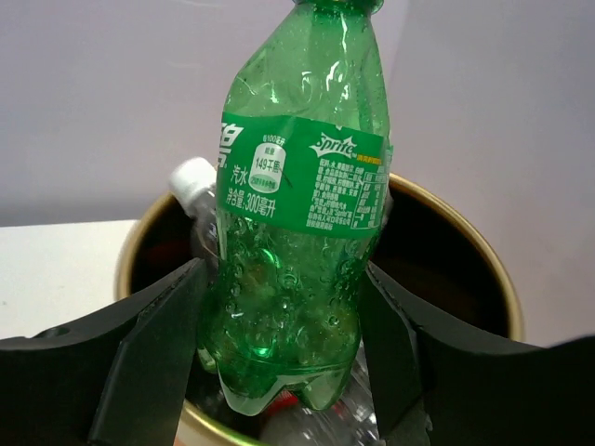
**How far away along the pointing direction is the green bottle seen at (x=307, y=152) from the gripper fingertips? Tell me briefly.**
0.007 m or so.

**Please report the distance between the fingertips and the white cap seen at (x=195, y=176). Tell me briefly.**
The gap is 0.099 m.

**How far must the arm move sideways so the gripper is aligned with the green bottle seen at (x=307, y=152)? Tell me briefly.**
My estimate is 0.009 m to the right.

